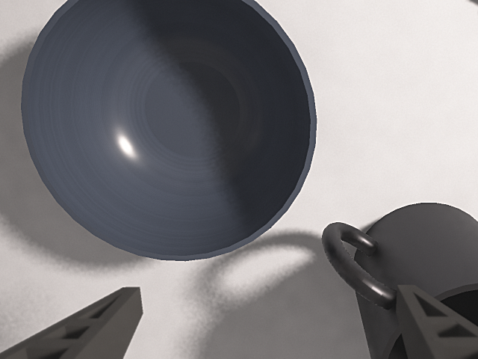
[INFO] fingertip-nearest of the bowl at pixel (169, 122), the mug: The mug
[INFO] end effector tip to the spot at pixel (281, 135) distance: 15cm
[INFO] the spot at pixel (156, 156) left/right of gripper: Left
